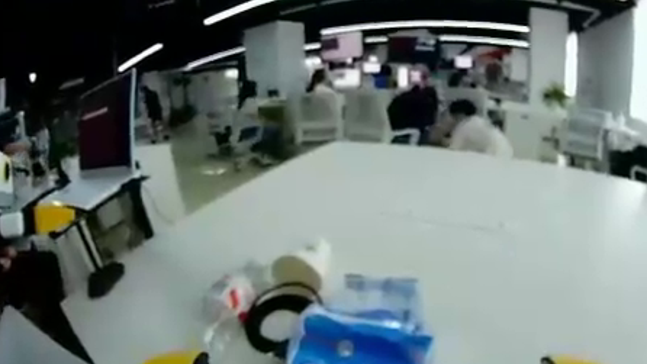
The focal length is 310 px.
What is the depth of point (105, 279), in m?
0.420
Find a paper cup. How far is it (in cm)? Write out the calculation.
Pixel: (303, 267)
Opposite edges: (280, 258), (327, 266)
Apparent size = √((327 - 280)² + (266 - 258)²) = 48 px
Real size ≈ 6.5 cm
Distance from the camera = focal length × real size / apparent size = 310 × 6.5 / 48 = 42.0 cm
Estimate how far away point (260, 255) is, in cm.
51.8
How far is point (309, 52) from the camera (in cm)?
559.8
